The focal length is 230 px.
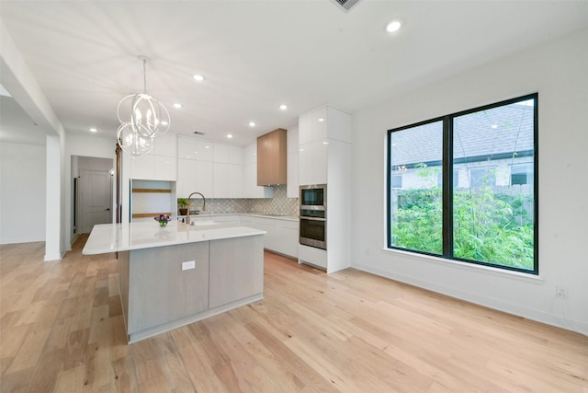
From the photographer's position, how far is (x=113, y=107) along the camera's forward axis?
385 cm

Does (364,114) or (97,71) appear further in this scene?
(364,114)

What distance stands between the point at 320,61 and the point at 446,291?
3.28m

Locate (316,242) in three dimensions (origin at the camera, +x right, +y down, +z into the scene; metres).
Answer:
(0.40, 0.81, 4.09)

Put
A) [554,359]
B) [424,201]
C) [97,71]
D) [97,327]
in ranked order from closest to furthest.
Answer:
1. [554,359]
2. [97,327]
3. [97,71]
4. [424,201]

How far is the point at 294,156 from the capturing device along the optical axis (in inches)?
195

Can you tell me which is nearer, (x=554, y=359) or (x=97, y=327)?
(x=554, y=359)

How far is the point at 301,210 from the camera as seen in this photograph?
4395mm

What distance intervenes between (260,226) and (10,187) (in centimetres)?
678

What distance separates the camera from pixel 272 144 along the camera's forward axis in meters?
5.25

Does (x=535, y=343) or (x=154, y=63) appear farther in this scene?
(x=154, y=63)

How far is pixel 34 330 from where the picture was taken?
2.19 m

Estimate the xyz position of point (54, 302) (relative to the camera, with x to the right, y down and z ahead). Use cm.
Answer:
(-289, 128, 279)

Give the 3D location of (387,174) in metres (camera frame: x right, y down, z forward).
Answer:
(1.53, -0.36, 3.79)

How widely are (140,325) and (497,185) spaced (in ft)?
13.3

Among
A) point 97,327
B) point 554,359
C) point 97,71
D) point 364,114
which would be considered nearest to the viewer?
point 554,359

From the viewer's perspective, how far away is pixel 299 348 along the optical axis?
1967mm

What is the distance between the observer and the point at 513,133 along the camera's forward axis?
105 inches

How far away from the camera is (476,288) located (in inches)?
110

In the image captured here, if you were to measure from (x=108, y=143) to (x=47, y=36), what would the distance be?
4.34 m

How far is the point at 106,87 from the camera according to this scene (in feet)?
10.4

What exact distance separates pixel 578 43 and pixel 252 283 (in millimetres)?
4103

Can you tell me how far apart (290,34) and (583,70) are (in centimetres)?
278
